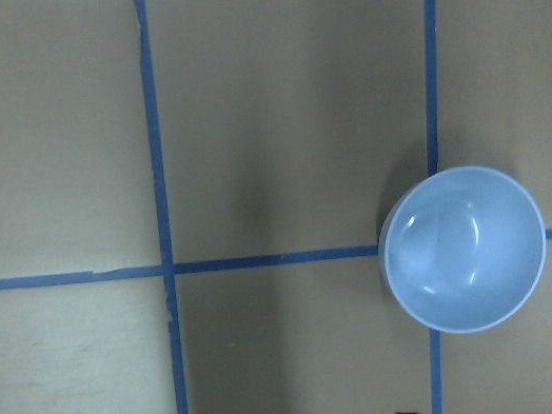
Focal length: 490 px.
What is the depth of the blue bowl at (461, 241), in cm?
41.7
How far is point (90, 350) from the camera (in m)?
0.451
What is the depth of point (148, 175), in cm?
43.2
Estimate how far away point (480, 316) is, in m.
0.423
